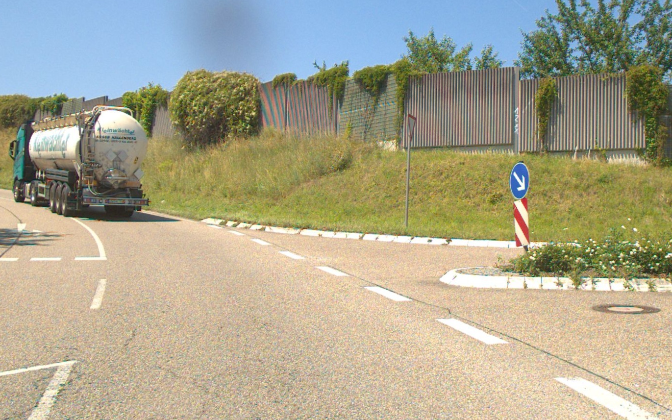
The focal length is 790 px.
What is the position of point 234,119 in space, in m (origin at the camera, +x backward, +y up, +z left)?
(-43.74, 4.76, 5.57)

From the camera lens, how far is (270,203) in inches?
1229

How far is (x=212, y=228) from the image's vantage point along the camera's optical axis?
77.1 feet

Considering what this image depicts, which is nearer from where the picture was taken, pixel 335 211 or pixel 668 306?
pixel 668 306

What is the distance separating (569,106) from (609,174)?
378 cm

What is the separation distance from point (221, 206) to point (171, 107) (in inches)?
665

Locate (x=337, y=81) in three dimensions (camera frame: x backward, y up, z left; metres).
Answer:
(-36.98, 5.75, -0.09)

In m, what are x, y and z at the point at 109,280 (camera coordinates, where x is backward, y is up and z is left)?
(-12.54, -1.04, 3.53)

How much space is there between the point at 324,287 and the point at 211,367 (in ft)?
16.5

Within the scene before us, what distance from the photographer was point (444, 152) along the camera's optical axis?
30.2 meters

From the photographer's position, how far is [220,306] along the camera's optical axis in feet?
32.7

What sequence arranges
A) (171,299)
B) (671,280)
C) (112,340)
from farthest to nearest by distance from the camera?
(671,280) > (171,299) > (112,340)

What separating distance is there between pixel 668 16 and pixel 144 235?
25771mm

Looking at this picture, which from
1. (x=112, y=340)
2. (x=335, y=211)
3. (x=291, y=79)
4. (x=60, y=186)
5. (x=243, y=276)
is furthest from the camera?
(x=291, y=79)

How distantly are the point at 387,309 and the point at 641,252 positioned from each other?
472 cm

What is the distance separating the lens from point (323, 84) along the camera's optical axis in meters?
38.3

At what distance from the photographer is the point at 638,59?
3157 cm

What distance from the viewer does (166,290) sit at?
11.6 metres

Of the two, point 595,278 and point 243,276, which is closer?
point 595,278

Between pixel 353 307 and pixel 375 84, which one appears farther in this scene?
pixel 375 84

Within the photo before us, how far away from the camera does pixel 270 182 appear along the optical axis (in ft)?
105

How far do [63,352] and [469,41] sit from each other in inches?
1448

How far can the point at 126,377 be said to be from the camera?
6.54 meters
